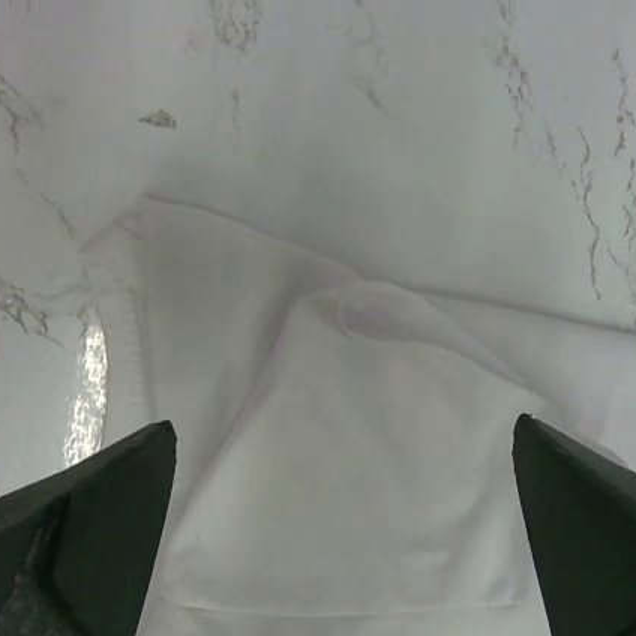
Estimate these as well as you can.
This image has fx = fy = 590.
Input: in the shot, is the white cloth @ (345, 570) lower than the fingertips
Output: yes
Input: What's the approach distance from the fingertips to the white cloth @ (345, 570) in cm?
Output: 0.7 cm
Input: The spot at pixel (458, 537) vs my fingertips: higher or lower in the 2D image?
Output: lower
